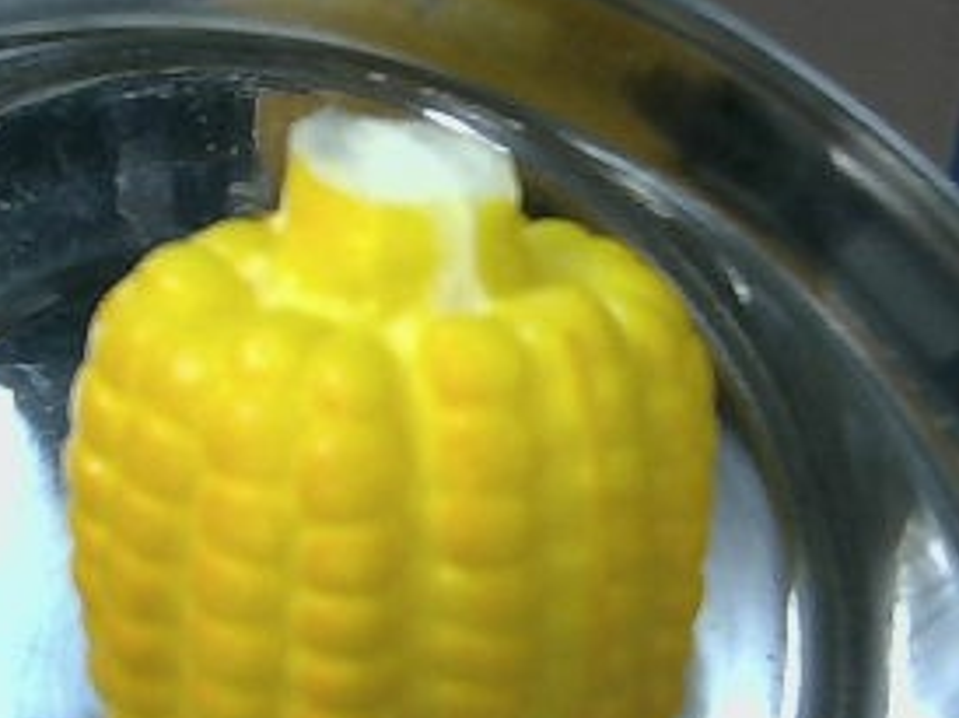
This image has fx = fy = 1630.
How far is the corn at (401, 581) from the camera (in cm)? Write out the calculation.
Real size: about 4.6 cm
Opposite edges: (78, 581), (698, 581)
Apparent size = 698 - 78 = 620 px
Distance = focal length * real size / apparent size = 1630 * 4.6 / 620 = 12.1 cm
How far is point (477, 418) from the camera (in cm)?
10.9
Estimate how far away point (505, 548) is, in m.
0.11
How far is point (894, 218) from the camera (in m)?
0.16
